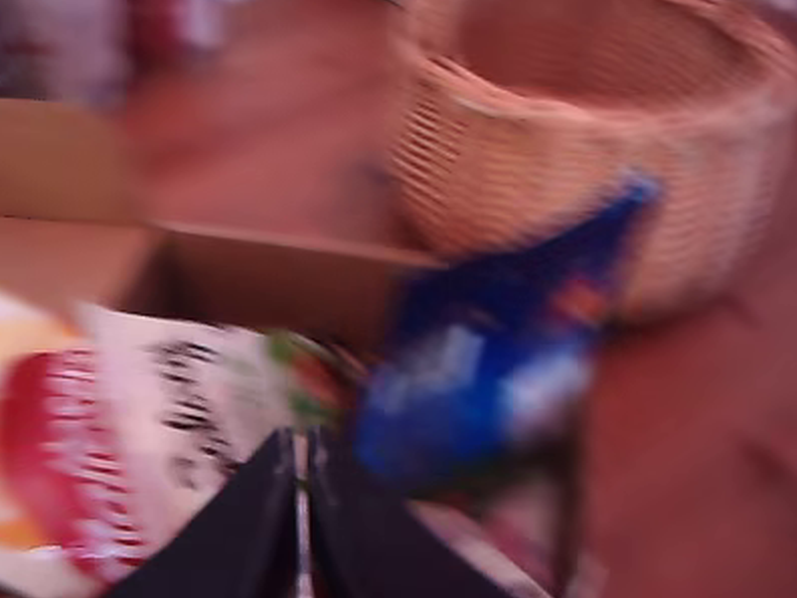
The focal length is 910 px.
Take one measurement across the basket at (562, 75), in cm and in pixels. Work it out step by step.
True size ≈ 18.5 cm
Edge pixels: (399, 42), (787, 42)
Apparent size = 787 - 399 = 388 px
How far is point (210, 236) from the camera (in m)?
0.433
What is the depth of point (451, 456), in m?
0.305
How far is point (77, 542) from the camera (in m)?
0.292
